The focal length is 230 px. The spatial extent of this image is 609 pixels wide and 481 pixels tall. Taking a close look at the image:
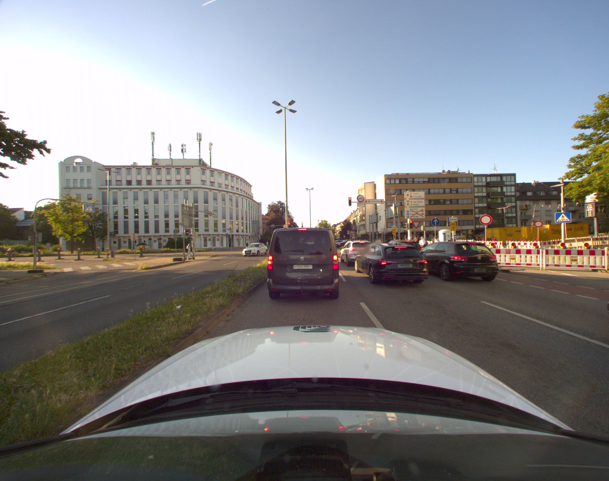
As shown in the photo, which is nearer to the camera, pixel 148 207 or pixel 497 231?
pixel 497 231

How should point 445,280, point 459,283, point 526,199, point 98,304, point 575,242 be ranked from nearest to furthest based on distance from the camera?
point 98,304, point 459,283, point 445,280, point 575,242, point 526,199

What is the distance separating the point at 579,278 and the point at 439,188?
58.5 meters

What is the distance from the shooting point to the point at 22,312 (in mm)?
5565

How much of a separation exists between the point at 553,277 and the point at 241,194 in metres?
67.2

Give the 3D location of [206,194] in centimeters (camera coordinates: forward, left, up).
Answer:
(5854, 2630, 1136)

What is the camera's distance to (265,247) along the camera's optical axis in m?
27.1

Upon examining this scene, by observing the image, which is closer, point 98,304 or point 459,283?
point 98,304

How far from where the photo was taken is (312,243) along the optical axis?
5.68 metres

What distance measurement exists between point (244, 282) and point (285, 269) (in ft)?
9.36

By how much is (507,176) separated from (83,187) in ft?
349

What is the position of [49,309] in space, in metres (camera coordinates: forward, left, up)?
(5.82, 6.61, -1.76)

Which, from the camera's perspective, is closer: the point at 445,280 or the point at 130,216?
the point at 445,280

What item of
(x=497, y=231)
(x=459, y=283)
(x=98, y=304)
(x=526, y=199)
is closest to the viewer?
(x=98, y=304)

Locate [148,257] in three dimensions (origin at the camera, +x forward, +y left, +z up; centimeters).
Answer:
(3056, 2147, -239)

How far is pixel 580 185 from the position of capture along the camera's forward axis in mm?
16689

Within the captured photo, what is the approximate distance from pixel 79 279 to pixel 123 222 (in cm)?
5524

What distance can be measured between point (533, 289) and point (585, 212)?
92.4 ft

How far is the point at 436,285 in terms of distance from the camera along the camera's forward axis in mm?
7565

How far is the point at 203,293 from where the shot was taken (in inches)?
235

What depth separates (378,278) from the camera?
754cm

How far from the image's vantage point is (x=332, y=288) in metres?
5.52

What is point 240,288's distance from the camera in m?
6.57
